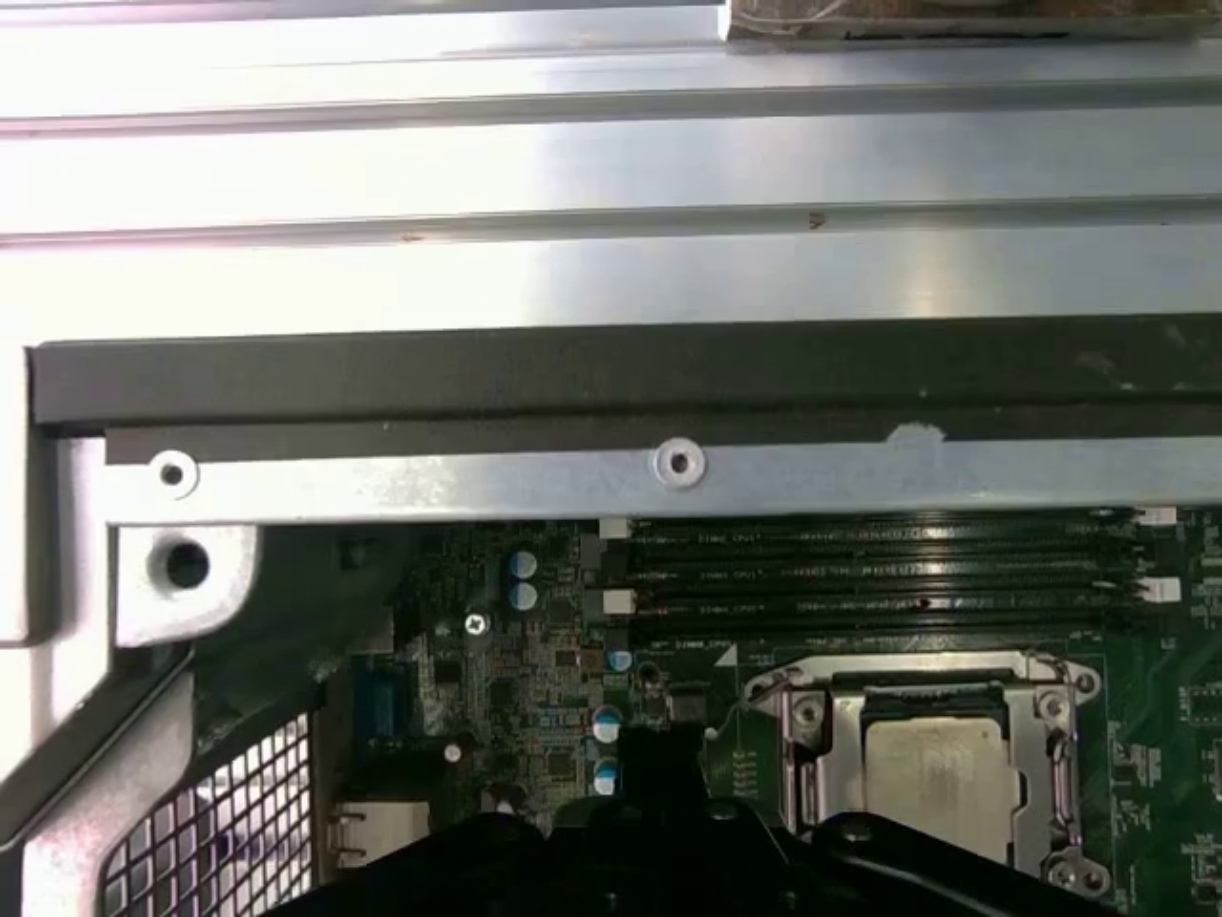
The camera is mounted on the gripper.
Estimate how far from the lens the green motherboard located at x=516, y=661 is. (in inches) 8.7
